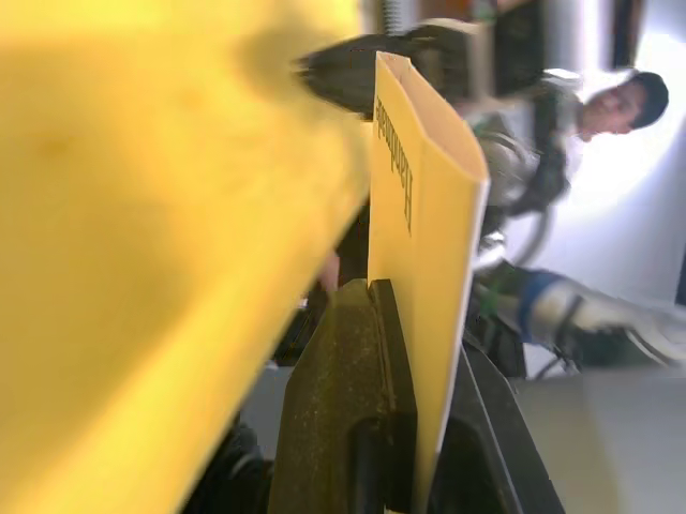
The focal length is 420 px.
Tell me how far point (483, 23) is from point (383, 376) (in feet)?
0.69

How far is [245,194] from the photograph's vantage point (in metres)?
0.20

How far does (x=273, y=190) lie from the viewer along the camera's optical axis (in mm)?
228

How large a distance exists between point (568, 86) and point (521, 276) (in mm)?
220

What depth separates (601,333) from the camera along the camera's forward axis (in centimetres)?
32.5

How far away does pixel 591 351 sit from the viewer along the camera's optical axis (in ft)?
1.07

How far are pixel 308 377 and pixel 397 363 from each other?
1.4 cm

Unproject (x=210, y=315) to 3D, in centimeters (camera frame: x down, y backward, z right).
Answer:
(2.3, -16.6, -5.0)

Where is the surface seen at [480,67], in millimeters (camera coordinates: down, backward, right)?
(-95, -212, 72)

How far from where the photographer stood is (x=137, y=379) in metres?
0.13

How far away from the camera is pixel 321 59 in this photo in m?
0.19

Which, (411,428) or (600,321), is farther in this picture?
(600,321)

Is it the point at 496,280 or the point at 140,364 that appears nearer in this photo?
the point at 140,364

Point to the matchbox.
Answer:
(423, 205)

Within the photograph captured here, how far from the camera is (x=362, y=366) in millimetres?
63

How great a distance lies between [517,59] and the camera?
0.650ft

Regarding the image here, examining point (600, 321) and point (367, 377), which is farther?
point (600, 321)

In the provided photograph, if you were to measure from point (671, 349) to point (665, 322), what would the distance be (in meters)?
0.02
